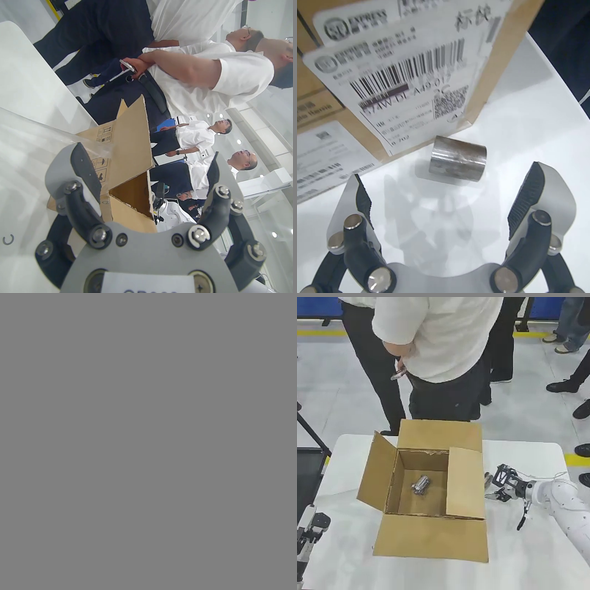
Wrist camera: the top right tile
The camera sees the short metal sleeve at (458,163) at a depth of 14.9cm.
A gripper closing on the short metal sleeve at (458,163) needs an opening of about 4.9cm.
